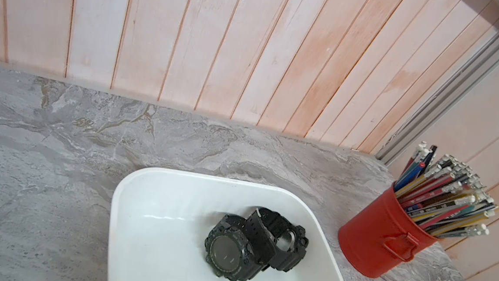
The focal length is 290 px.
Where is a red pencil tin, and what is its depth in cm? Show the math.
Location: (381, 238)
Endpoints: (351, 264), (409, 217)
Span in pixels = sqrt((409 - 351)^2 + (264 - 217)^2) = 75 px
True span ≈ 10.8 cm
Depth = focal length * true span / span in pixels = 290 * 10.8 / 75 = 41.8 cm
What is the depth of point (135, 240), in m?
0.30
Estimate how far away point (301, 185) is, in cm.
51.3
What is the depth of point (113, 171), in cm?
35.0
